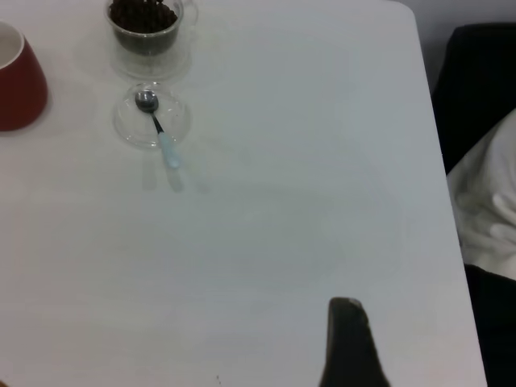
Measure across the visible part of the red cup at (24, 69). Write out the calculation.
Actual size ~ 9.2 cm
Endpoints: (24, 37), (24, 126)
Size in the image = 126 - 37 = 89 px
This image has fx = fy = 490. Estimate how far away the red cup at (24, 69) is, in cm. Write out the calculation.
Depth = focal length * actual size / size in the image = 490 * 9.2 / 89 = 50.7 cm
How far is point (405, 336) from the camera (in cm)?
47.7
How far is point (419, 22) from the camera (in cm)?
79.9
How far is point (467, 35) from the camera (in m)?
0.651
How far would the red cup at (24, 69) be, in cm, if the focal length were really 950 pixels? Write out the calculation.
Depth = focal length * actual size / size in the image = 950 * 9.2 / 89 = 98.2 cm
